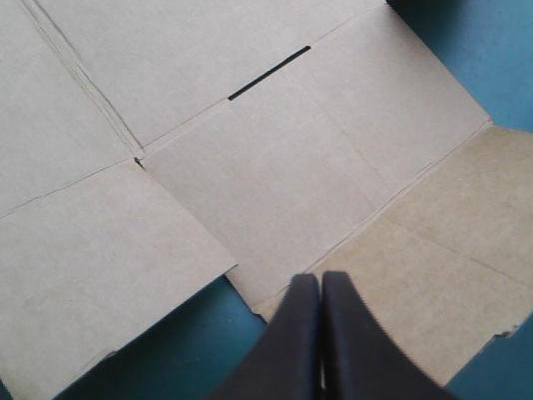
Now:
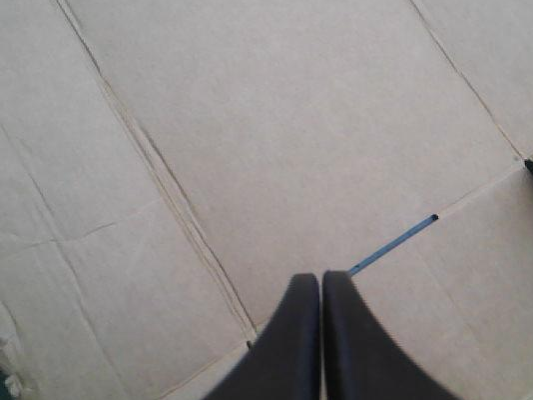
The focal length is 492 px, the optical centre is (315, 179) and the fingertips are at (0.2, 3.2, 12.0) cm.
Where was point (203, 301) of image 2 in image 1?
[89, 127]
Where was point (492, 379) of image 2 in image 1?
[368, 173]
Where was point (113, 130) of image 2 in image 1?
out of view
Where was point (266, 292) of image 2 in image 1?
[152, 117]
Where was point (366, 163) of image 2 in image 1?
[242, 9]
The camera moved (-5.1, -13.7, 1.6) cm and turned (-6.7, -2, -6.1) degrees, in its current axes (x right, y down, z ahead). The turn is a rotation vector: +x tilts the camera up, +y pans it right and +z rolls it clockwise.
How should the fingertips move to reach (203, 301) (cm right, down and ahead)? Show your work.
In image 1: (89, 127)
Lens distortion: small
With the camera's turn undone = (89, 127) rotated by (6.7, 2, 6.1) degrees = (115, 46)
Parallax in y = 46 - 301 = -255 px
Pixels from centre = 46 - 179 = -133 px
Depth = (focal length · move down - pixels from centre · move ahead) / parallax = (492 · (-13.7) - (-133) · 1.6) / (-255) = (-6740.4 - (-212.8)) / (-255) = -6527.6 / (-255) = 25.6 cm
Right of the camera = (x - centre x) · depth / focal length = (203 - 315) · 25.6 / 492 = -5.8 cm
Down from the camera = (y - centre y) · depth / focal length = (301 - 179) · 25.6 / 492 = 6.3 cm
From the fingertips = (right, down, depth) - fingertips = (-5.8, 6.3, 25.6) - (0.2, 3.2, 12.0) = (-6.0, 3.1, 13.6) cm
Would the fingertips close on that exact spot? no
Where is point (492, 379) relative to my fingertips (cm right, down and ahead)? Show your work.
In image 1: (368, 173)
Lens distortion: small
With the camera's turn undone = (368, 173) rotated by (6.7, 2, 6.1) degrees = (389, 122)
Parallax in y = 122 - 379 = -257 px
Pixels from centre = 122 - 179 = -57 px
Depth = (focal length · move down - pixels from centre · move ahead) / parallax = (492 · (-13.7) - (-57) · 1.6) / (-257) = (-6740.4 - (-91.2)) / (-257) = -6649.2 / (-257) = 25.9 cm
Right of the camera ≈ 9.2 cm
Down from the camera ≈ 10.4 cm
From the fingertips = (right, down, depth) - fingertips = (9.2, 10.4, 25.9) - (0.2, 3.2, 12.0) = (9.0, 7.2, 13.9) cm
Would the fingertips close on that exact spot? no
